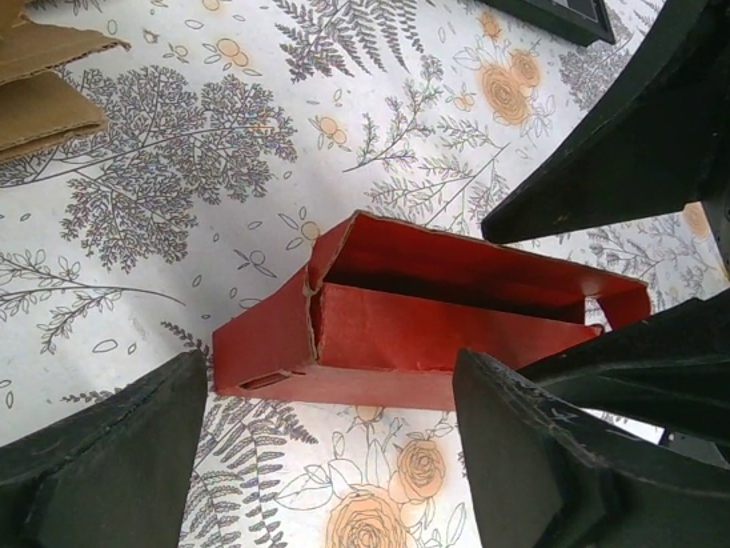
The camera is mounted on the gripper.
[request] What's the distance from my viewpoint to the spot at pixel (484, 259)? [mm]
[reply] 179
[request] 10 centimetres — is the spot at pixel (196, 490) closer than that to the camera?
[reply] no
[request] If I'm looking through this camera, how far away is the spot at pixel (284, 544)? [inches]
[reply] 8.3
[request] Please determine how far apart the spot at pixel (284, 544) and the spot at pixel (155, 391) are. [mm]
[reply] 132
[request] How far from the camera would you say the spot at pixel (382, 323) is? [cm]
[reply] 16.9
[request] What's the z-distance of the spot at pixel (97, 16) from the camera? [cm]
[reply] 23.7
